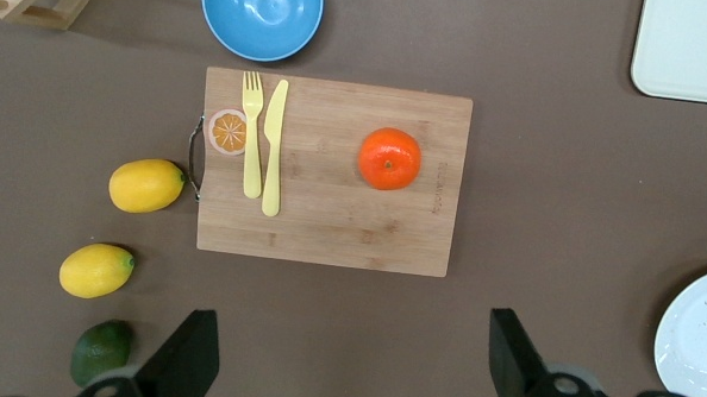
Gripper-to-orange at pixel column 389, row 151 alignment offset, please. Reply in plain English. 15 millimetres right and 22 millimetres up.
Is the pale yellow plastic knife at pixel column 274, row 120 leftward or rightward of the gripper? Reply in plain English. Pretty sure it's left.
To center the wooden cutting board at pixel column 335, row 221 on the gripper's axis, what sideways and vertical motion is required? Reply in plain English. Move 55 millimetres left and 76 millimetres down.
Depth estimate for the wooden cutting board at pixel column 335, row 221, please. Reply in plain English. I'd estimate 596 millimetres.
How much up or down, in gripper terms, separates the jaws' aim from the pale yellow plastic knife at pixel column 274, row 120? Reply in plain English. A correction of 55 millimetres up.
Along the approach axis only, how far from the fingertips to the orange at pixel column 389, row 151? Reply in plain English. 363 millimetres forward.
